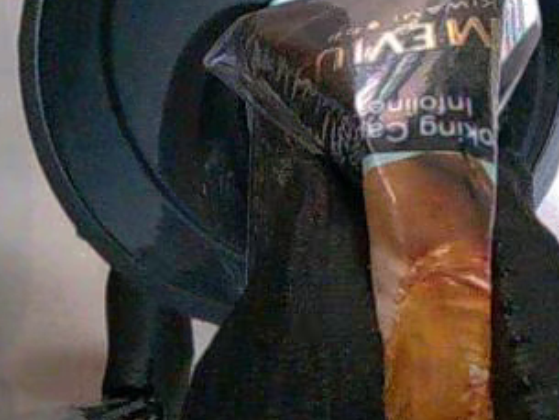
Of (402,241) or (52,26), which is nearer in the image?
(402,241)

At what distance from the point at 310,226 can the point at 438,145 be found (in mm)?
14

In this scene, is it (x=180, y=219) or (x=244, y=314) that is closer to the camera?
(x=244, y=314)

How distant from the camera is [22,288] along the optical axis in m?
0.635

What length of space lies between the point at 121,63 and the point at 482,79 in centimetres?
33.3

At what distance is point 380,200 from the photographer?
0.069m

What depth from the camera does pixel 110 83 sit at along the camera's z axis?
375mm

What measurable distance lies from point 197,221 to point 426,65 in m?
0.297

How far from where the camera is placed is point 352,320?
2.51 inches

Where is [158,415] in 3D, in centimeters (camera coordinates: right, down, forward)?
(-8.5, 14.6, 56.2)

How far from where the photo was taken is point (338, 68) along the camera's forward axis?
7.6 centimetres

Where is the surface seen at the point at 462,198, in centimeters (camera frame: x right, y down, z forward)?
(1.7, -0.1, 6.8)

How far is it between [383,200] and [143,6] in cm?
34.9

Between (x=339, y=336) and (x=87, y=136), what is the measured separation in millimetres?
301

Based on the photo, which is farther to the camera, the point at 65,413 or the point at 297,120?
the point at 65,413

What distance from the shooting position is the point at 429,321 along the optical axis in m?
0.065

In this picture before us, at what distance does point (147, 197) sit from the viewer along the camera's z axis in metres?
0.358

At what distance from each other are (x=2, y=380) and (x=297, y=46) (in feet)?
2.077

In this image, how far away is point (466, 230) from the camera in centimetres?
6.7

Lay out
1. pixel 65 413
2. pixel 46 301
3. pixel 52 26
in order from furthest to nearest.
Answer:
pixel 46 301
pixel 65 413
pixel 52 26

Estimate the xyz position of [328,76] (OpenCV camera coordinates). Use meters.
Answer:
(0.005, -0.014, 0.077)

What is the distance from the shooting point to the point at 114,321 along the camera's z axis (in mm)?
580

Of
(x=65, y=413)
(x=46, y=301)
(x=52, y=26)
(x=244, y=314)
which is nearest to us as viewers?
(x=244, y=314)
